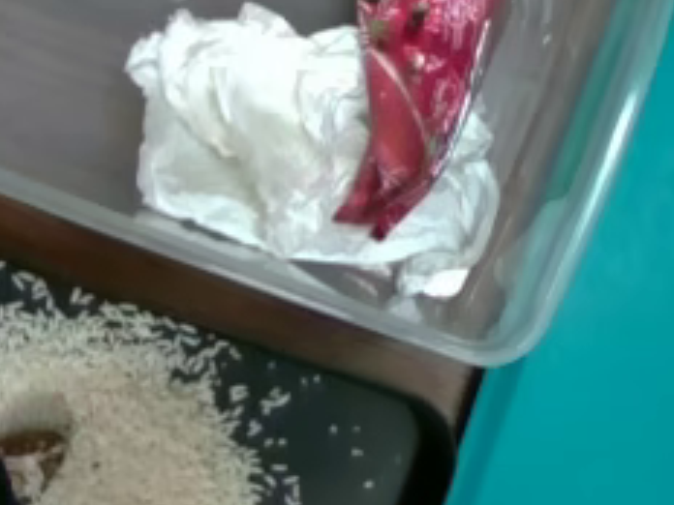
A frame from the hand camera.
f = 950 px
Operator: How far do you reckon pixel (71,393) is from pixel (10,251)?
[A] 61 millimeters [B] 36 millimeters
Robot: [A] 61 millimeters
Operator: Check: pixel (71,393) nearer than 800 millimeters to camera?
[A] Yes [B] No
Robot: [A] Yes
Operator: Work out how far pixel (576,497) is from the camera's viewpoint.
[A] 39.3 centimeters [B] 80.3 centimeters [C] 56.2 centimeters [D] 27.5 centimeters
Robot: [A] 39.3 centimeters
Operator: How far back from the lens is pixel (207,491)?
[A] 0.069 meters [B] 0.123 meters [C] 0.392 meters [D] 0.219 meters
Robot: [C] 0.392 meters
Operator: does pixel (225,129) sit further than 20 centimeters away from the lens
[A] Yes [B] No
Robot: [A] Yes
